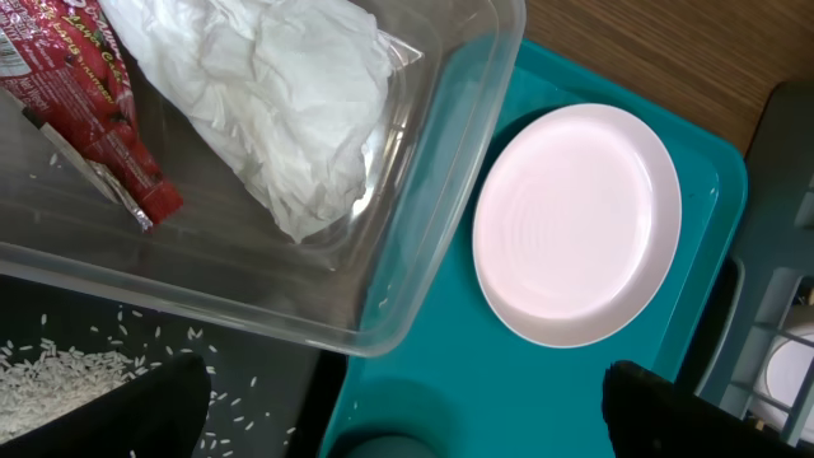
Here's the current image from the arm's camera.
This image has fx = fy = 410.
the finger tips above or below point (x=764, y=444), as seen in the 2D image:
Above
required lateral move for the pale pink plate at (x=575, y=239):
Right
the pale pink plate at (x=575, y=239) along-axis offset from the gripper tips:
22.8 centimetres
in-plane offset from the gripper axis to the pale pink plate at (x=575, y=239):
Right 13.6 centimetres and down 8.3 centimetres
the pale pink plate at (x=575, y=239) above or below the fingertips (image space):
Above
